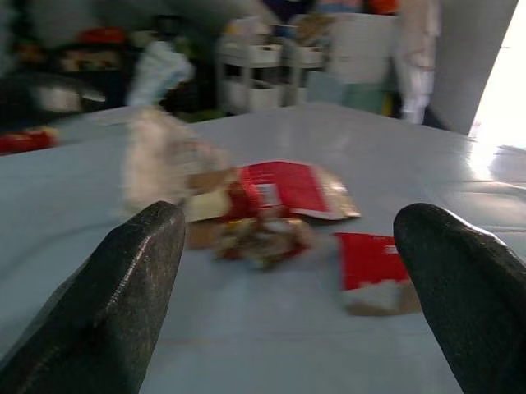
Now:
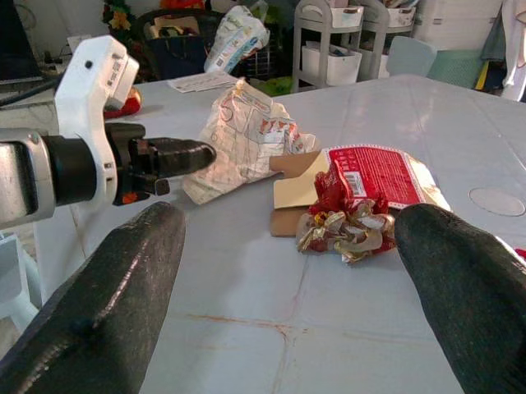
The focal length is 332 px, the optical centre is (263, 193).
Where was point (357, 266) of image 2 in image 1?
[269, 269]
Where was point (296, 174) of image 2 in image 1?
[209, 189]
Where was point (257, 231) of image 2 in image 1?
hidden
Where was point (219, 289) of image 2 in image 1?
hidden
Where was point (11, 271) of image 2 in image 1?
out of view
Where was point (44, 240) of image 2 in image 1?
out of view
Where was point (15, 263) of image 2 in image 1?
out of view
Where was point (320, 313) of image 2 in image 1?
[236, 317]
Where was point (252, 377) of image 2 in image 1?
out of view
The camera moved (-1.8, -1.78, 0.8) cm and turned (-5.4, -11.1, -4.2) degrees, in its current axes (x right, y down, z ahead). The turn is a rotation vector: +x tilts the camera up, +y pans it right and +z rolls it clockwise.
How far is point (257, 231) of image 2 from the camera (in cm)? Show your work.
Match in image 1: hidden, so can't triangulate
Depth by eye ≈ 28.8 cm
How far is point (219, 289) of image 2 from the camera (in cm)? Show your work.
Match in image 1: hidden, so can't triangulate
Depth by eye ≈ 23.4 cm
